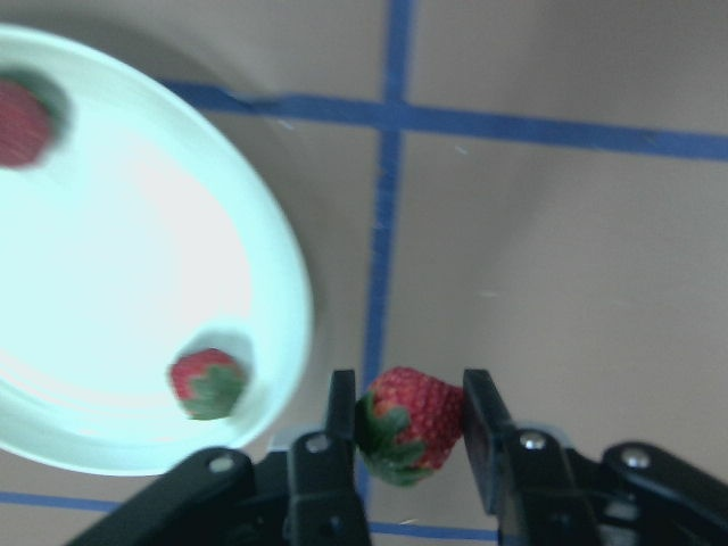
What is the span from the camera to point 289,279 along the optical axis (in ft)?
0.71

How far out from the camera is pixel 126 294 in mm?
236

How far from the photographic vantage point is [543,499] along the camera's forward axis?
0.09m

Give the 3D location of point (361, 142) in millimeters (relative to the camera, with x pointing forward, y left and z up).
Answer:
(208, 5, 50)

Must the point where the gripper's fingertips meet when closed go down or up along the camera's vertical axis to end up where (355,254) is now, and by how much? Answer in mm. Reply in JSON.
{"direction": "up", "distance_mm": 46}

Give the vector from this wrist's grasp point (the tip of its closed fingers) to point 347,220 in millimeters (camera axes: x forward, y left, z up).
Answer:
(64, 22, 60)

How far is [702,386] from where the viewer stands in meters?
0.26

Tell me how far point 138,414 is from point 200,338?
0.186 ft

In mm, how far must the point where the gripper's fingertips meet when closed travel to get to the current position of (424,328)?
90

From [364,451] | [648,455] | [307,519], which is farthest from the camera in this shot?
[364,451]

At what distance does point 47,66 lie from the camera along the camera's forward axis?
18.2 cm

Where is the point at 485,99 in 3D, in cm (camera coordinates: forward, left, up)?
(20.0, -4.2, 6.5)

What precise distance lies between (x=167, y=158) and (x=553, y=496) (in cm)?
17.9

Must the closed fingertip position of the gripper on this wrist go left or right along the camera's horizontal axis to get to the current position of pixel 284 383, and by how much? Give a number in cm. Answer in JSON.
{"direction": "left", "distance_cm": 5.0}

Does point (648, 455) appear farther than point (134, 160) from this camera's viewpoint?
No

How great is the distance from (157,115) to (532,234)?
154mm

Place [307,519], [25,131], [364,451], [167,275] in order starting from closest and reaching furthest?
[307,519], [364,451], [25,131], [167,275]

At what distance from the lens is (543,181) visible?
0.701 feet

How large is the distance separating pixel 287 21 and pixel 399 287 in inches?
4.55

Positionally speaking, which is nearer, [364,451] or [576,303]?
[364,451]

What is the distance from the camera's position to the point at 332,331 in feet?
0.82

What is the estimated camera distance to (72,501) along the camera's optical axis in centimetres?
30.8

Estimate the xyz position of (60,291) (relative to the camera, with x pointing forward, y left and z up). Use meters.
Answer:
(0.236, 0.139, -0.009)

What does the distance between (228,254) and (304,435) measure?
0.13 meters

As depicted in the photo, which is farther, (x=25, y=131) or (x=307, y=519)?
(x=25, y=131)

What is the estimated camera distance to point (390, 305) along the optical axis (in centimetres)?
24.2

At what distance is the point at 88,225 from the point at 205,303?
0.188 feet
